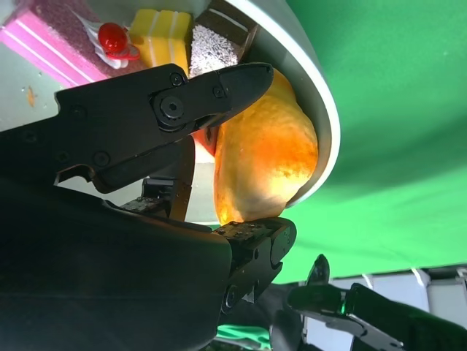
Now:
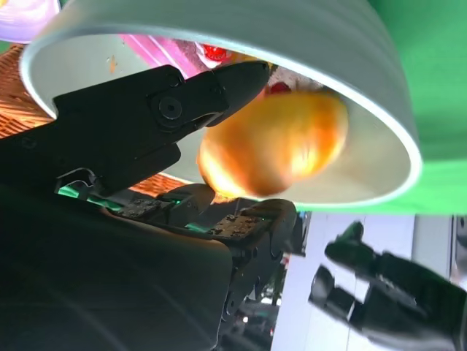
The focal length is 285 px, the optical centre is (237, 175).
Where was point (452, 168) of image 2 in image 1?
[420, 195]
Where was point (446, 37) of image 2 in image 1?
[347, 26]
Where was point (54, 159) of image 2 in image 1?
on the gripper
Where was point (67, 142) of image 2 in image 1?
on the gripper
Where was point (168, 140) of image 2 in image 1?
on the gripper
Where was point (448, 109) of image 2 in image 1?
[384, 113]
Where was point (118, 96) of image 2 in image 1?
on the gripper
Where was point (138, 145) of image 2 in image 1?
on the gripper
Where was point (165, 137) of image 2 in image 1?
on the gripper
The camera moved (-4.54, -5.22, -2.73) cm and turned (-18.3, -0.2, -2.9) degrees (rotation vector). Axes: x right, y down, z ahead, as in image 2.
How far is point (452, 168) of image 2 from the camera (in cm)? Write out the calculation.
Same point in image 1: (420, 195)
Lens distortion: small
With the camera's turn undone = (420, 195) rotated by (18.3, 0.2, 2.9) degrees = (427, 112)
Shift in y = 112 - 168 = -56 px
Pixels from centre = 112 - 175 = -63 px
Depth = (focal length · move down - pixels from centre · move ahead) / shift = (285 · (-5.22) - (-63) · (-2.73)) / (-56) = (-1487.7 - 171.99) / (-56) = -1659.69 / (-56) = 29.6 cm
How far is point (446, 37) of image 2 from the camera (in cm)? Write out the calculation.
Same point in image 1: (347, 26)
Lens distortion: small
With the camera's turn undone = (347, 26) rotated by (18.3, 0.2, 2.9) degrees = (390, -111)
Shift in y = -111 - 37 = -148 px
Pixels from centre = -111 - 175 = -286 px
Depth = (focal length · move down - pixels from centre · move ahead) / shift = (285 · (-5.22) - (-286) · (-2.73)) / (-148) = (-1487.7 - 780.78) / (-148) = -2268.48 / (-148) = 15.3 cm
